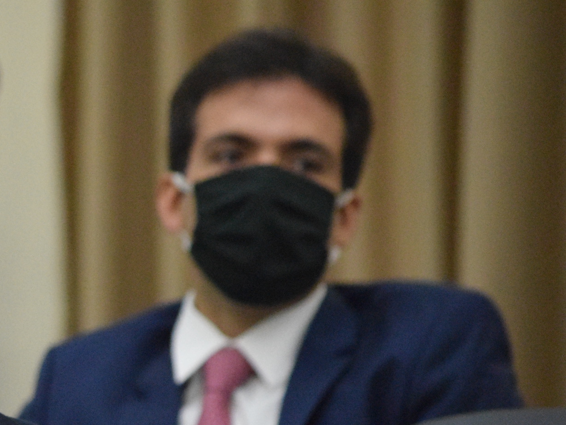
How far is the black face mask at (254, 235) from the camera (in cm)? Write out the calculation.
Edge pixels: (192, 235), (330, 235)
Physical size ~ 12.1 cm
Size in pixels = 330 - 192 = 138 px
Focal length ~ 9680 px
Distance = focal length * physical size / size in pixels = 9680 * 12.1 / 138 = 848.8 cm
